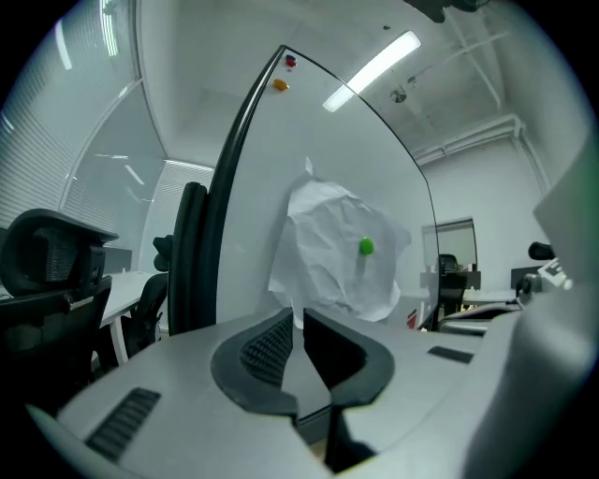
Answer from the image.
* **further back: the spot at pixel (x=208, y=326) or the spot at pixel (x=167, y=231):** The spot at pixel (x=167, y=231)
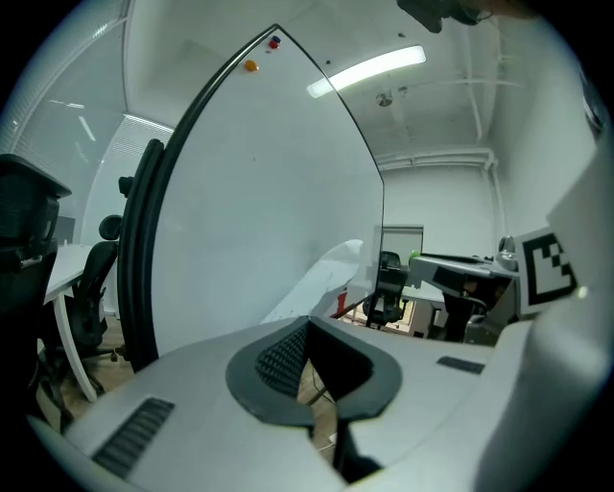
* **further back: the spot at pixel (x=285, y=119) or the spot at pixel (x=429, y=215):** The spot at pixel (x=429, y=215)
